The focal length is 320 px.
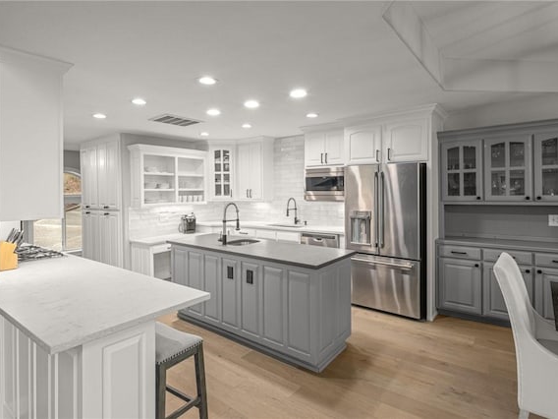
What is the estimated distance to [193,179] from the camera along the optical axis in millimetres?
6102

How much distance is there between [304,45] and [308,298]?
1.88m

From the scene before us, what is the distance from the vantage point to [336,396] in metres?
2.36

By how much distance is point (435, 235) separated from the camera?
3841mm

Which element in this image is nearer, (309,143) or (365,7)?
(365,7)

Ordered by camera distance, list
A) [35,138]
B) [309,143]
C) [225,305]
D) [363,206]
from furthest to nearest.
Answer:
[309,143]
[363,206]
[225,305]
[35,138]

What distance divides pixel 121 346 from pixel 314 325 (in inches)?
60.5

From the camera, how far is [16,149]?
207 centimetres

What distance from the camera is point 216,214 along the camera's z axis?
6.60m

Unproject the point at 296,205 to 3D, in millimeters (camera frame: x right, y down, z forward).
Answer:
(301, -76, 5599)

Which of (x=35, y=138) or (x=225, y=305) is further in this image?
(x=225, y=305)

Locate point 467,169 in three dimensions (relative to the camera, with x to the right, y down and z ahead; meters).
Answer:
(2.19, -0.46, 3.72)

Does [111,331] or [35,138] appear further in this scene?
[35,138]

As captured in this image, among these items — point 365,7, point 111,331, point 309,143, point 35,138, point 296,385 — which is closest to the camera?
point 111,331

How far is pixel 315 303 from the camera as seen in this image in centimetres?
262

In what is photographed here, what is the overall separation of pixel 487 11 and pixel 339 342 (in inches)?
110

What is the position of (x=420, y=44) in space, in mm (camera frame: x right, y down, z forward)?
(1035, -1198, 2333)

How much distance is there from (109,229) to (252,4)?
4737mm

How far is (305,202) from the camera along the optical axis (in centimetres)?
550

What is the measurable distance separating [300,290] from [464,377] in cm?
147

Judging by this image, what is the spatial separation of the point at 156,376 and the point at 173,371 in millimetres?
1182

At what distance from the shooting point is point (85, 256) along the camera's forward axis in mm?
5959

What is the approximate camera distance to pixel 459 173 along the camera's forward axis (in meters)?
3.77
